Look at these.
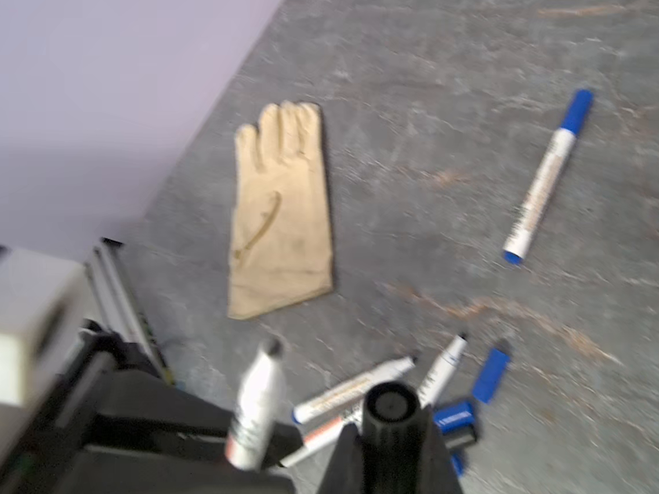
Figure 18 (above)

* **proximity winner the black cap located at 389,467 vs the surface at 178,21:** the black cap located at 389,467
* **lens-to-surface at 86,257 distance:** 688 mm
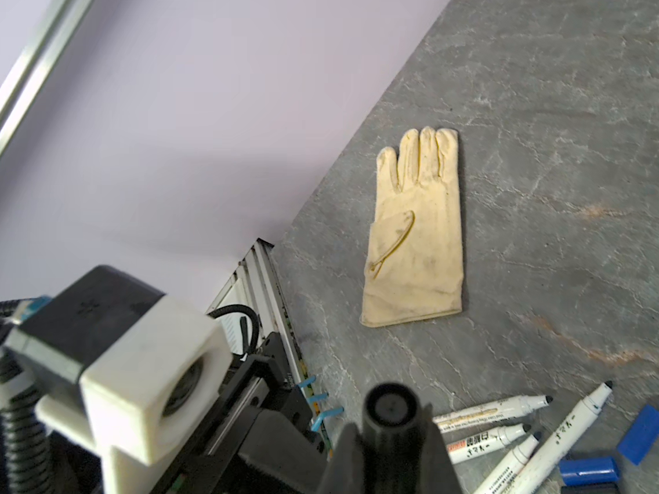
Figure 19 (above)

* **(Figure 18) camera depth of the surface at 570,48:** 294 mm
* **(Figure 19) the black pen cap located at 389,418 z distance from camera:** 81 mm
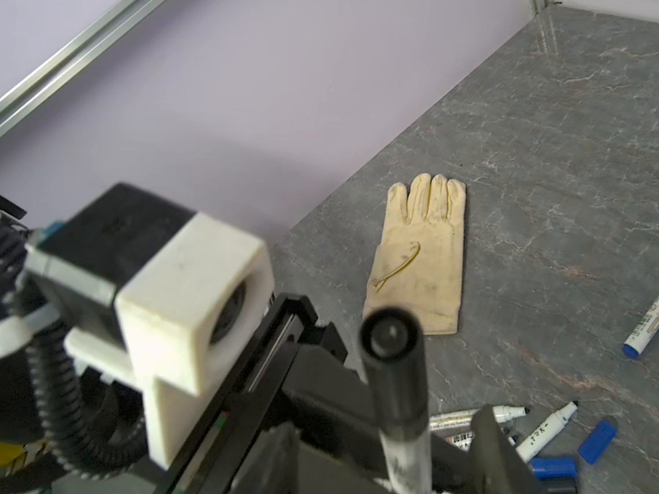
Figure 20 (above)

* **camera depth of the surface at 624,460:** 292 mm
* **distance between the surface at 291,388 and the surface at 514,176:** 463 mm
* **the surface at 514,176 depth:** 501 mm
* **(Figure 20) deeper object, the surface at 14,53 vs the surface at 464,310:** the surface at 14,53
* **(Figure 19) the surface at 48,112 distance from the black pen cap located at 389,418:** 653 mm
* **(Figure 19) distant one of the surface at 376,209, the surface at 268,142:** the surface at 268,142
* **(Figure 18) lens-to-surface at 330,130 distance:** 444 mm
